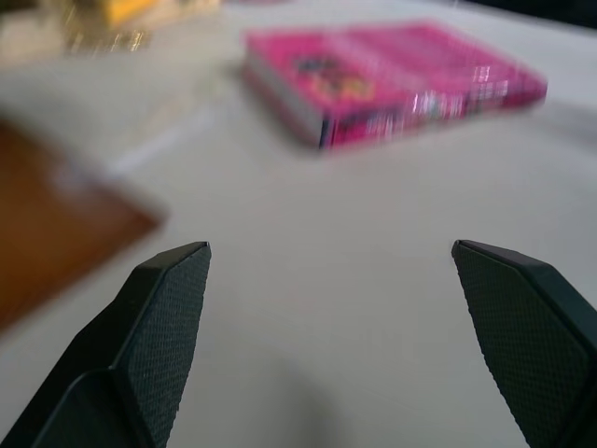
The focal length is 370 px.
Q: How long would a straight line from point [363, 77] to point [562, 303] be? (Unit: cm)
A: About 23.9 cm
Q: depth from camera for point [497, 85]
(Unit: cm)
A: About 28.7 cm
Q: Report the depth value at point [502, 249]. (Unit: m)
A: About 0.087 m
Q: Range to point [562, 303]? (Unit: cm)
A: About 6.4 cm
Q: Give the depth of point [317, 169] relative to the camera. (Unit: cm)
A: About 23.4 cm
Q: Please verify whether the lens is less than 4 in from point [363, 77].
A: No
